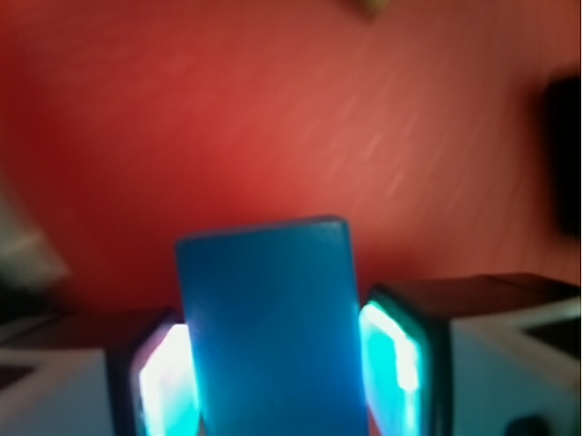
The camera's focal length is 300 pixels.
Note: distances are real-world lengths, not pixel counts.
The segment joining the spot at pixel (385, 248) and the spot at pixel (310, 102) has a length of 4.2 centimetres.
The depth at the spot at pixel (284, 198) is 7.6 centimetres.
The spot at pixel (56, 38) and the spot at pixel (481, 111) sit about 11.2 centimetres from each other.
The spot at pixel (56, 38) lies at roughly 7.2 centimetres from the camera.
